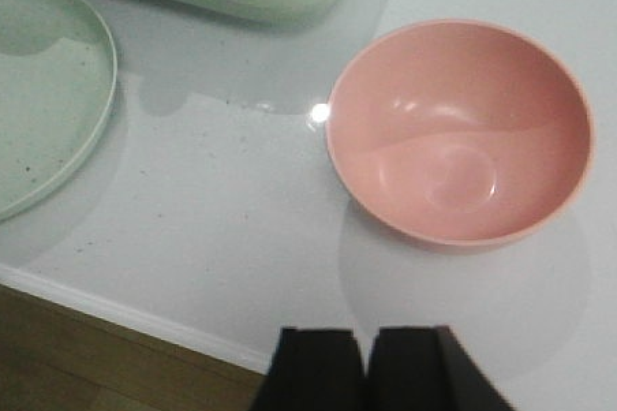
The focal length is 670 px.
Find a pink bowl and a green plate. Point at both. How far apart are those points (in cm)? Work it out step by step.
Pink bowl: at (462, 138), depth ≈ 39.0 cm
Green plate: at (19, 63), depth ≈ 42.3 cm
Gap in the image plane ≈ 27.6 cm
Depth gap = 42.3 - 39.0 = 3.3 cm
Distance = sqrt(gap in the image plane^2 + depth gap^2) = sqrt(27.6^2 + 3.3^2) = 27.8 cm
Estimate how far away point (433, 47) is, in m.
0.388
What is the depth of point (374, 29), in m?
0.442
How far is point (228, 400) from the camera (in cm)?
109.1
